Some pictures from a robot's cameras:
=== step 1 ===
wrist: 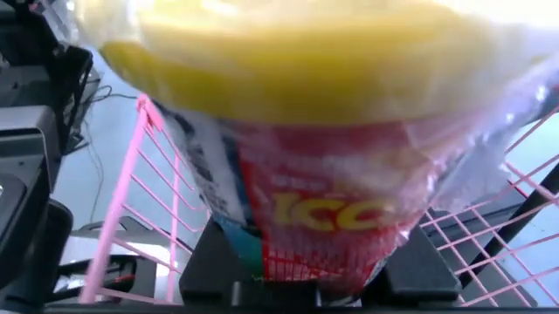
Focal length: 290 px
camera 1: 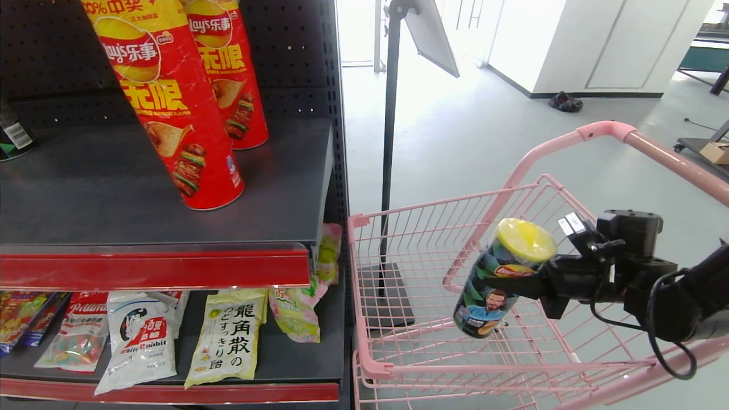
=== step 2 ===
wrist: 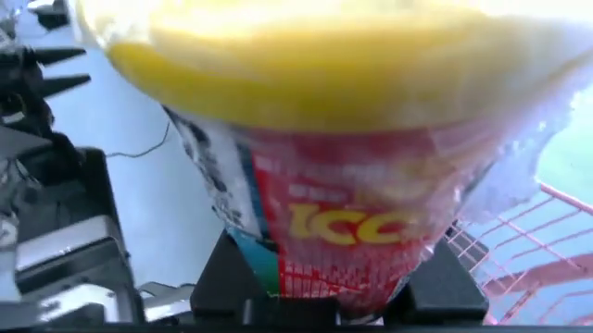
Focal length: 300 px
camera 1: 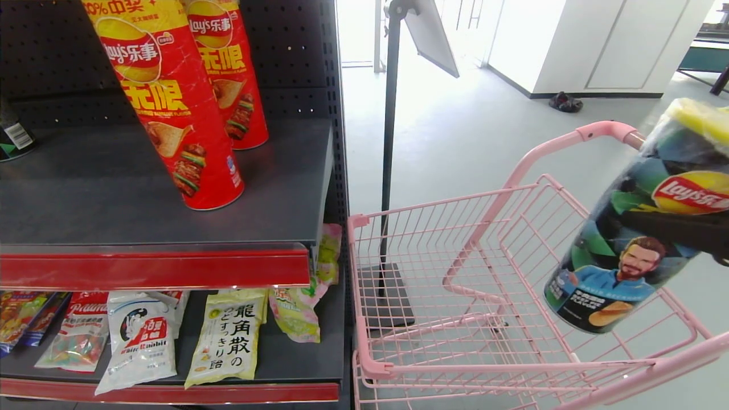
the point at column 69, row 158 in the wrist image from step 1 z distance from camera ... 141.8 centimeters
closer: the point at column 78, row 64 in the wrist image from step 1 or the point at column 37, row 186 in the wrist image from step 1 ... the point at column 37, row 186 in the wrist image from step 1
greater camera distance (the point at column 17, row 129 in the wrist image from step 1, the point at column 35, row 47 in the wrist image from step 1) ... the point at column 35, row 47 in the wrist image from step 1
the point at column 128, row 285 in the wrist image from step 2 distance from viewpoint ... 46.4 centimeters
